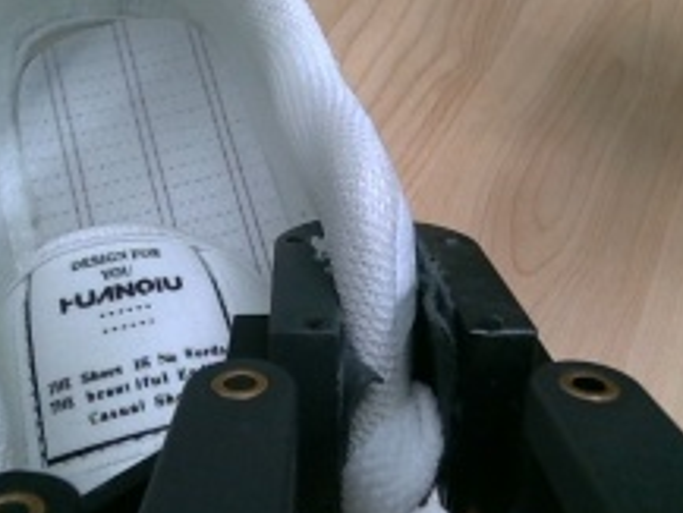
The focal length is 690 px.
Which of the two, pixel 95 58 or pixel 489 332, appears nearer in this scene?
pixel 489 332

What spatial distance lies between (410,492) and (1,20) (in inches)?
4.96

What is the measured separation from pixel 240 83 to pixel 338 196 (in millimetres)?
66

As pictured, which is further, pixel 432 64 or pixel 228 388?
pixel 432 64

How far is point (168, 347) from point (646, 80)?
0.883ft

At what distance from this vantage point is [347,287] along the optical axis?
0.09 metres

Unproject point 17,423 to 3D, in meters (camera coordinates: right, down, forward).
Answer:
(-0.047, 0.024, 0.095)

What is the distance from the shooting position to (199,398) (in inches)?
2.78

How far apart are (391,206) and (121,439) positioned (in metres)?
0.05

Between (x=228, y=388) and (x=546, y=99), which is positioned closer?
(x=228, y=388)

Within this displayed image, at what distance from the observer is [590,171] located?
266mm

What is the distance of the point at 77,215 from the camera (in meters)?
0.14

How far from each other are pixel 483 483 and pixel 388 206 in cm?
3.7

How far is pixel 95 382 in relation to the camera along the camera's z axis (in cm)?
9.7

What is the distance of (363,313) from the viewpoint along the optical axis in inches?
3.42

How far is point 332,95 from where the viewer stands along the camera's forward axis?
97 mm

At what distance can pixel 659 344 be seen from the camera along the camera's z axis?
0.799ft

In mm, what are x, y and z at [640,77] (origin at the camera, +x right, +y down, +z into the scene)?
(127, -76, 300)

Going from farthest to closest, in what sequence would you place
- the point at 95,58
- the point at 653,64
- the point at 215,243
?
the point at 653,64
the point at 95,58
the point at 215,243

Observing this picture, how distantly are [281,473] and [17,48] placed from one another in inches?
5.14

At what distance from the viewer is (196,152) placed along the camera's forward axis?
5.85 inches

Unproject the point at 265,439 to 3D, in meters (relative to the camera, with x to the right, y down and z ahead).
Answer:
(-0.007, 0.018, 0.065)

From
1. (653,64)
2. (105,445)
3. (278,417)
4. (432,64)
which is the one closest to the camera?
(278,417)
